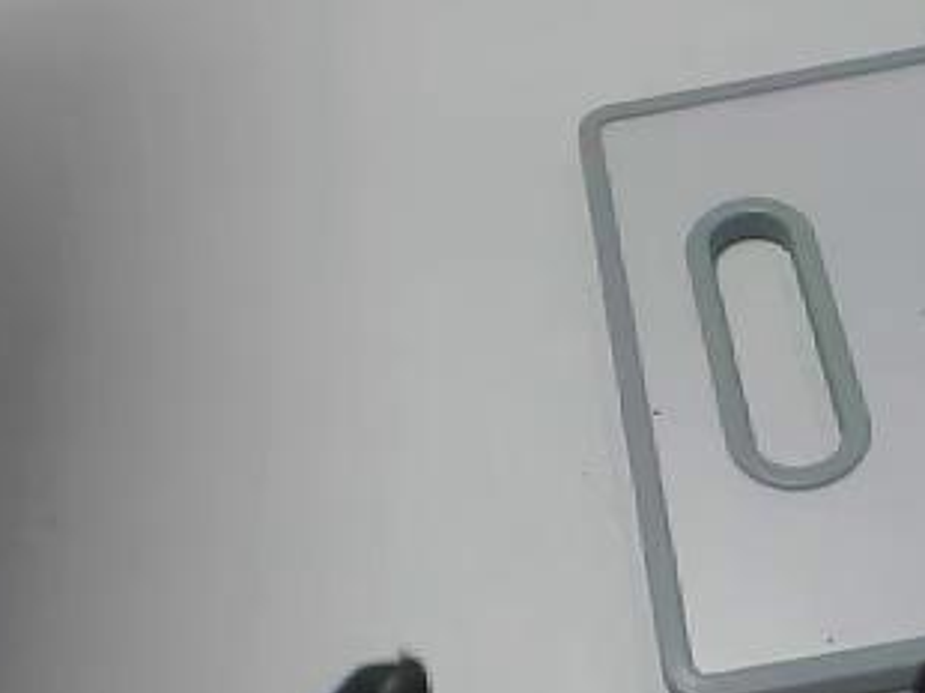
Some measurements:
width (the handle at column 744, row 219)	4.0 centimeters.
